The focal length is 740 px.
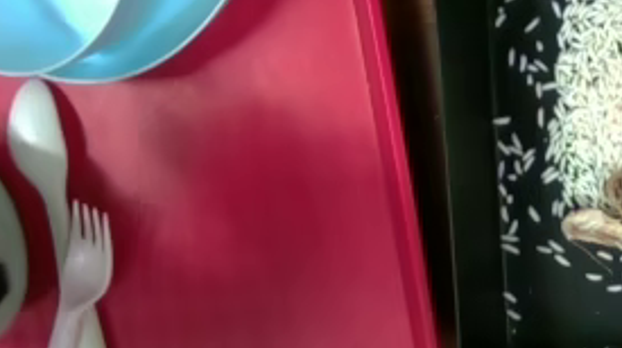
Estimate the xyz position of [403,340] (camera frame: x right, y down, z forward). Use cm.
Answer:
(4.0, 7.0, 30.7)

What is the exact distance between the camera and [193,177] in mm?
341

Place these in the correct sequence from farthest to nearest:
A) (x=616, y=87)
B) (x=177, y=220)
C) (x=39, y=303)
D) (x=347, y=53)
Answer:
(x=39, y=303) → (x=177, y=220) → (x=347, y=53) → (x=616, y=87)

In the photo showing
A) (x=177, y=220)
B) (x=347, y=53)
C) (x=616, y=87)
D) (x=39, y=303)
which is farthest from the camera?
(x=39, y=303)

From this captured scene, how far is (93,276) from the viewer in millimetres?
359

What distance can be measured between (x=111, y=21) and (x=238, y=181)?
0.085 metres

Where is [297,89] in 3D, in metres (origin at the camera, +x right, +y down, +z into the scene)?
(-0.004, -0.036, 0.312)

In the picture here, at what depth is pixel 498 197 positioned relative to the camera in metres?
0.279

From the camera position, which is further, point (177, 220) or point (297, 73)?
point (177, 220)

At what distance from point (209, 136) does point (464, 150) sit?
124 mm

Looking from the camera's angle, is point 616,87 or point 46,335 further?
point 46,335

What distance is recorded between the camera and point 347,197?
30.9 cm

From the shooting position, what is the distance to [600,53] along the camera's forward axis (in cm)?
25.5

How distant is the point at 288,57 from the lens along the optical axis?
1.024 feet

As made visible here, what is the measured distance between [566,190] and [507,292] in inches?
1.88

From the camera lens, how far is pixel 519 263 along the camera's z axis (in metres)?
0.280

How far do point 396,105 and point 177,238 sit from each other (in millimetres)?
129

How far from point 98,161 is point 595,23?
0.234 metres

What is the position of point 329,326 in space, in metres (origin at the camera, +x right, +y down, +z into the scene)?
(0.009, 0.066, 0.322)

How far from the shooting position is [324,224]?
1.037ft

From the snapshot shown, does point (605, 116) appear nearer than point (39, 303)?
Yes

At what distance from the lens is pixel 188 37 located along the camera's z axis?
12.20 inches

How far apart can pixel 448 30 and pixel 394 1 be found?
47mm
